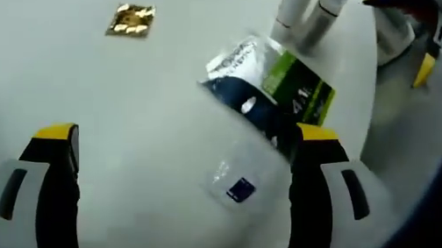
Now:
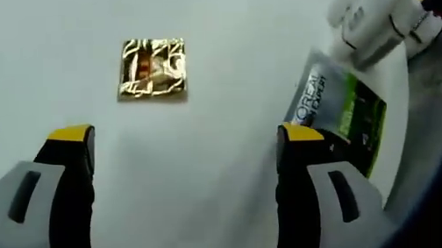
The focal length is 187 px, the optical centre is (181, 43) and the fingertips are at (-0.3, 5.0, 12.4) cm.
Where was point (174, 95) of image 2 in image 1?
[140, 35]
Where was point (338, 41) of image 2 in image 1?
[275, 22]
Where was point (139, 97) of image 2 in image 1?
[118, 34]
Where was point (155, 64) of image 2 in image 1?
[134, 18]
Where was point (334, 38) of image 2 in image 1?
[274, 21]
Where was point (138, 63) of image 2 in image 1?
[124, 16]
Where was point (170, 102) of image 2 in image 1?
[136, 39]
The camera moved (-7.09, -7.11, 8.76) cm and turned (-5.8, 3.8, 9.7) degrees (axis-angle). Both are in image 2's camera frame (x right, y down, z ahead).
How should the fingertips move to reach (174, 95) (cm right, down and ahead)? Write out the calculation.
Match in image 1: (140, 35)
Lens distortion: small
With the camera's turn undone = (140, 35) rotated by (5.8, -3.8, -9.7) degrees = (124, 24)
Shift in y = 24 - 95 = -71 px
Pixels from centre = 24 - 43 = -19 px
Depth = (focal length * move down - pixels from centre * move ahead) / shift = (187 * (-7.11) - (-19) * 8.76) / (-71) = (-1329.57 - (-166.44)) / (-71) = -1163.13 / (-71) = 16.4 cm
Right of the camera = (x - centre x) * depth / focal length = (174 - 181) * 16.4 / 187 = -0.6 cm
Down from the camera = (y - centre y) * depth / focal length = (95 - 43) * 16.4 / 187 = 4.6 cm
Offset = (right, down, depth) - fingertips = (-0.6, 4.6, 16.4) - (-0.3, 5.0, 12.4) = (-0.3, -0.4, 4.0) cm
Between the fingers? no
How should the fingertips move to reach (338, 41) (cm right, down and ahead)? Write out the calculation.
Match in image 1: (275, 22)
Lens distortion: too large to triangulate
Estimated depth ~ 15.5 cm
Right of the camera ~ 17.7 cm
Down from the camera ~ -0.2 cm
Offset = (right, down, depth) - fingertips = (17.7, -0.2, 15.5) - (-0.3, 5.0, 12.4) = (18.0, -5.2, 3.1) cm
Between the fingers? no
